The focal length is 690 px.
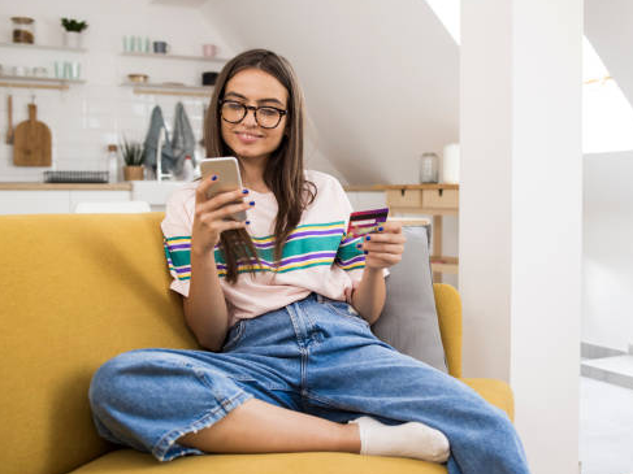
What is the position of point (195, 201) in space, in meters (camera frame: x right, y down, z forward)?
(-0.25, -0.07, 1.42)

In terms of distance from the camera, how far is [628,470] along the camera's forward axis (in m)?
2.21

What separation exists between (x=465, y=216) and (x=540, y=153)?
0.27 m

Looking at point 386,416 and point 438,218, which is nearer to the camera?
point 386,416

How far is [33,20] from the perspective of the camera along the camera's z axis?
4.93 m

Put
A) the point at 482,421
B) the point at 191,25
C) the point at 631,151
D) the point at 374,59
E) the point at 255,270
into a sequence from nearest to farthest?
the point at 482,421 → the point at 255,270 → the point at 631,151 → the point at 374,59 → the point at 191,25

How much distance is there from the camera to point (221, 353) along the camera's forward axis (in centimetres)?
139

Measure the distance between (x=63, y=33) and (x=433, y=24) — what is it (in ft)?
9.61

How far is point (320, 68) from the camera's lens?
479 centimetres

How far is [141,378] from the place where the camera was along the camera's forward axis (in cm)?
115

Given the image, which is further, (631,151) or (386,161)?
(386,161)

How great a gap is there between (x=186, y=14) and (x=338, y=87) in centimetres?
154

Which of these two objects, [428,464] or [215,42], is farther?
[215,42]

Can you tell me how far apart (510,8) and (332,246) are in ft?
2.66

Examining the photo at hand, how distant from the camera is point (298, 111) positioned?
1.66 metres

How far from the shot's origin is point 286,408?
4.42ft

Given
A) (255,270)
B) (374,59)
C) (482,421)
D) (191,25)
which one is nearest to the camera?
(482,421)

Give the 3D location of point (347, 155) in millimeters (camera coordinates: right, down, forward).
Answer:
(246, -644, 5386)

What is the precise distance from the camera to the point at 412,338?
65.9 inches

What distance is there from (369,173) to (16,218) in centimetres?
414

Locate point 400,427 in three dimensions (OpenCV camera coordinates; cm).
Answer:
(15, 34, 122)

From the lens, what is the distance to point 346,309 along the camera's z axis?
5.19ft

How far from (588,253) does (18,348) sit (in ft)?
10.8
